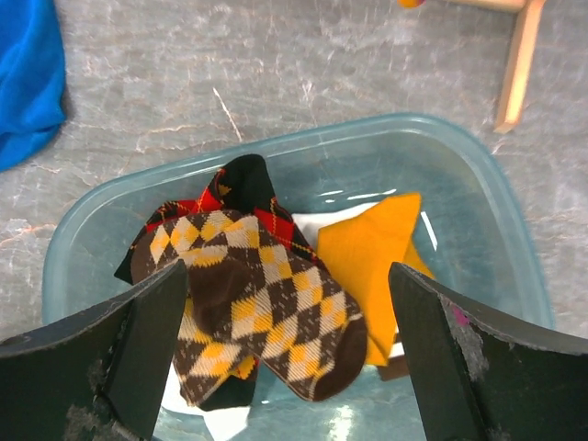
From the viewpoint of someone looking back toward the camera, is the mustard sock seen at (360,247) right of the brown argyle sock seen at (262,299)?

No.

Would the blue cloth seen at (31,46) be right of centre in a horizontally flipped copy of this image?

Yes.

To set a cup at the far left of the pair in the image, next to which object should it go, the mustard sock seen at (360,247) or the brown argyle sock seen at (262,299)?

The brown argyle sock.

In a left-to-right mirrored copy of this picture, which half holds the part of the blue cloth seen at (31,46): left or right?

Right.

